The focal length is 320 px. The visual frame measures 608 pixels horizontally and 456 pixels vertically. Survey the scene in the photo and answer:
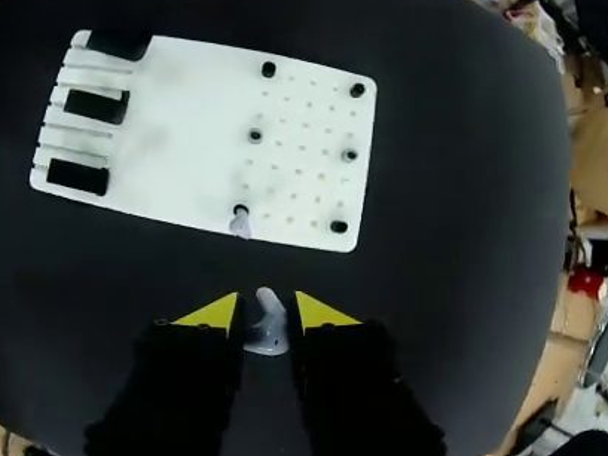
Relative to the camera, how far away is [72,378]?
22.3 centimetres

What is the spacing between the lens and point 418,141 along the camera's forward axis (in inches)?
11.08

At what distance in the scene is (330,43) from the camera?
0.257 meters

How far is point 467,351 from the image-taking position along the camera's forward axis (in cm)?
31.4

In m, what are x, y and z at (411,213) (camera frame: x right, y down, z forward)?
(0.100, -0.012, 0.284)

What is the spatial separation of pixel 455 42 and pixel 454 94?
72 mm

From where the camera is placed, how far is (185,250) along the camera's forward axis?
24.2cm

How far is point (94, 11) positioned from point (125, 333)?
31.6cm

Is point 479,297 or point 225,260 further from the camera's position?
point 479,297

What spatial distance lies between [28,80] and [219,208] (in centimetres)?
24.3

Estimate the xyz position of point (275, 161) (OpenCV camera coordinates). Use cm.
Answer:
(-2.3, -5.4, 24.9)

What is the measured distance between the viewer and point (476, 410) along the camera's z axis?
0.330 m

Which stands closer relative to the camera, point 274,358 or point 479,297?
point 274,358

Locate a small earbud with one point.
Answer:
[262,320]

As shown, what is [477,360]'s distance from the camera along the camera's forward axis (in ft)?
1.051

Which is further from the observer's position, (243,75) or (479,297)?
(479,297)

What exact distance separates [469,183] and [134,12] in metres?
0.382

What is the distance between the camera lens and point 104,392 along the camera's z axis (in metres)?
0.231
